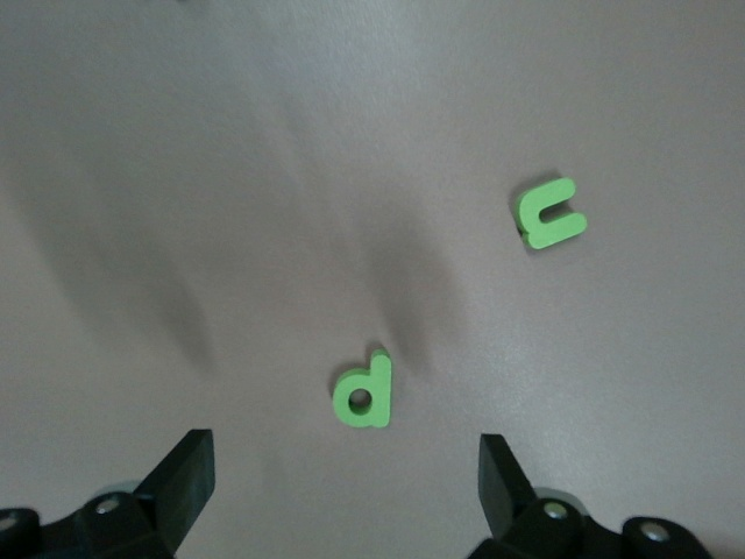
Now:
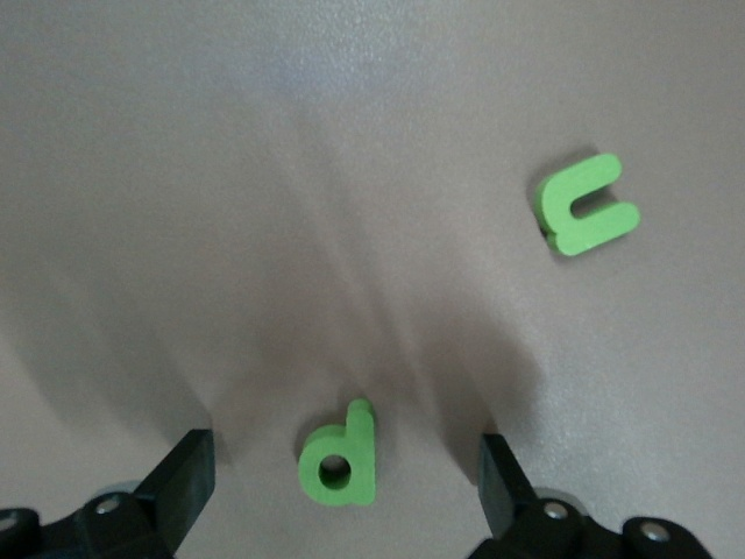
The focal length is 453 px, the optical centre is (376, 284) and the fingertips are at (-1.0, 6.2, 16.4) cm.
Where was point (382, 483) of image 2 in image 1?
[395, 411]
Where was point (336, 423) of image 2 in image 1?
[363, 366]
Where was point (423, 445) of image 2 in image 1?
[426, 384]
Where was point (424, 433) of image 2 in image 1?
[428, 376]
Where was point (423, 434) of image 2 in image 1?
[427, 377]
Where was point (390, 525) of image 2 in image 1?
[399, 445]
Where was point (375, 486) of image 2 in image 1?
[389, 413]
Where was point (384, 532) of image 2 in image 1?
[394, 449]
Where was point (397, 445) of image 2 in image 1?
[407, 384]
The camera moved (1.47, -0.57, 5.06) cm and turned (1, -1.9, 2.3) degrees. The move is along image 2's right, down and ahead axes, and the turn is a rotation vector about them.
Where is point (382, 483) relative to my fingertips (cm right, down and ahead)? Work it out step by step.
Match in image 1: (395, 411)
Lens distortion: small
Without the rotation = (395, 411) rotated by (-1, 1.9, -2.3) degrees = (415, 419)
Disparity in y = 419 - 483 = -64 px
Pixels from centre = 419 - 284 = 135 px
Depth = (focal length * move down - pixels from centre * move ahead) / disparity = (453 * (-0.57) - 135 * 5.06) / (-64) = (-258.21 - 683.1) / (-64) = -941.31 / (-64) = 14.7 cm
Right of the camera = (x - centre x) * depth / focal length = (382 - 376) * 14.7 / 453 = 0.2 cm
Down from the camera = (y - centre y) * depth / focal length = (483 - 284) * 14.7 / 453 = 6.5 cm
Offset = (right, down, depth) - fingertips = (0.2, 6.5, 14.7) - (-1.0, 6.2, 16.4) = (1.2, 0.3, -1.7) cm
Between the fingers? yes
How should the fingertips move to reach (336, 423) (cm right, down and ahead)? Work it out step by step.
Match in image 1: (363, 366)
Lens distortion: small
Without the rotation = (363, 366) rotated by (-1, 1.9, -2.3) degrees = (381, 374)
Disparity in y = 374 - 423 = -49 px
Pixels from centre = 374 - 284 = 90 px
Depth = (focal length * move down - pixels from centre * move ahead) / disparity = (453 * (-0.57) - 90 * 5.06) / (-49) = (-258.21 - 455.4) / (-49) = -713.61 / (-49) = 14.6 cm
Right of the camera = (x - centre x) * depth / focal length = (336 - 376) * 14.6 / 453 = -1.3 cm
Down from the camera = (y - centre y) * depth / focal length = (423 - 284) * 14.6 / 453 = 4.5 cm
Offset = (right, down, depth) - fingertips = (-1.3, 4.5, 14.6) - (-1.0, 6.2, 16.4) = (-0.3, -1.7, -1.8) cm
Between the fingers? no
